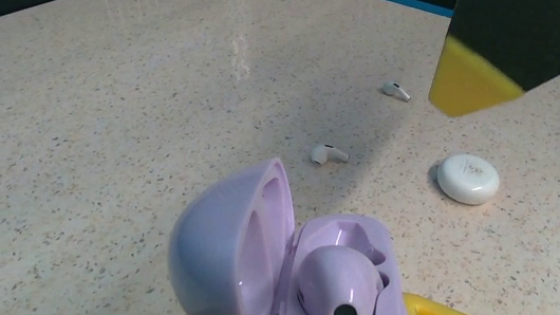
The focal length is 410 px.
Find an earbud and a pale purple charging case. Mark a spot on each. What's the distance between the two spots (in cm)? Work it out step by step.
Earbud: at (339, 279), depth ≈ 6.3 cm
Pale purple charging case: at (236, 257), depth ≈ 5.6 cm
Offset in the image plane ≈ 1.5 cm
Depth offset = 6.3 - 5.6 = 0.7 cm
Distance = sqrt(offset in the image plane^2 + depth offset^2) = sqrt(1.5^2 + 0.7^2) = 1.7 cm
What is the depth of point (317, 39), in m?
0.525
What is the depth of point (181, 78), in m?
0.426
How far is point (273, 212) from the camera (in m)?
0.081
